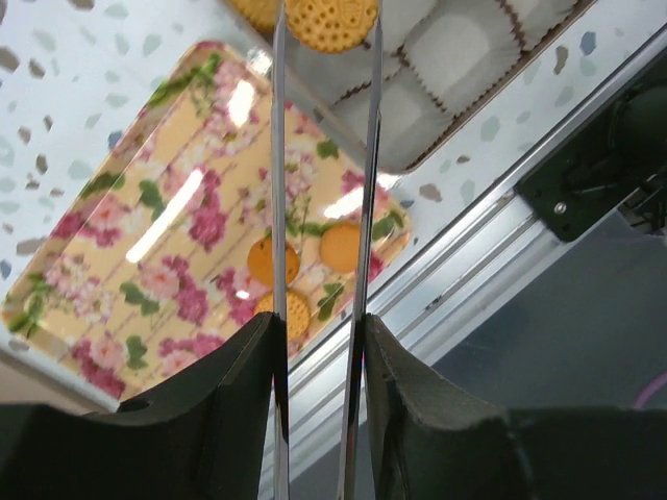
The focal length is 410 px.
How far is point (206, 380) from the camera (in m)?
0.084
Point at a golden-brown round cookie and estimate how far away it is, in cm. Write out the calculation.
Location: (339, 244)
Endpoints: (336, 271), (342, 222)
Size in the image = sqrt((342 - 336)**2 + (271 - 222)**2) = 49 px
Actual size ~ 4.0 cm
Distance from the camera = focal length * actual size / size in the image = 410 * 4.0 / 49 = 33.5 cm
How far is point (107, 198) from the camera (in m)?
0.317
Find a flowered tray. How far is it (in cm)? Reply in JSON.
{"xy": [140, 283], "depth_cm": 33.9}
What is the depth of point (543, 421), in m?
0.033
